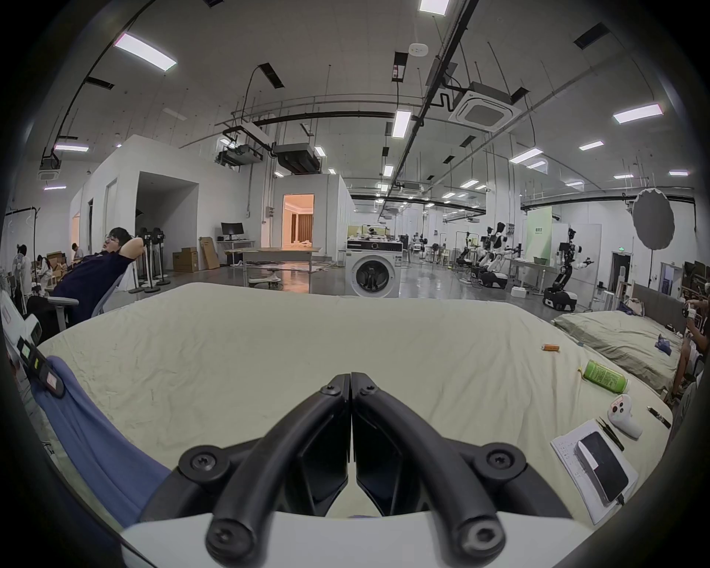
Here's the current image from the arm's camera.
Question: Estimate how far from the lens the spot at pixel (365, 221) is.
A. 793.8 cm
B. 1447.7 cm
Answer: A. 793.8 cm

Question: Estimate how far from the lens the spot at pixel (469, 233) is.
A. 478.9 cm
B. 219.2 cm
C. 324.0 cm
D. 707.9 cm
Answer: D. 707.9 cm

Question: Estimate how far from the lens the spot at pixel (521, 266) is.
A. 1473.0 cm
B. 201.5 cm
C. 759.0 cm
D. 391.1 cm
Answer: D. 391.1 cm

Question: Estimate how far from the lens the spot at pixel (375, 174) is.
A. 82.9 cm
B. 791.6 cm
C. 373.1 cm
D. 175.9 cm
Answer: B. 791.6 cm

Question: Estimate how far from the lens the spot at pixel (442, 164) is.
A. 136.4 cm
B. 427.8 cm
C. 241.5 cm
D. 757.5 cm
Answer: D. 757.5 cm

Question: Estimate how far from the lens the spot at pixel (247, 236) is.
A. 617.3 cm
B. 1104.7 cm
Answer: A. 617.3 cm

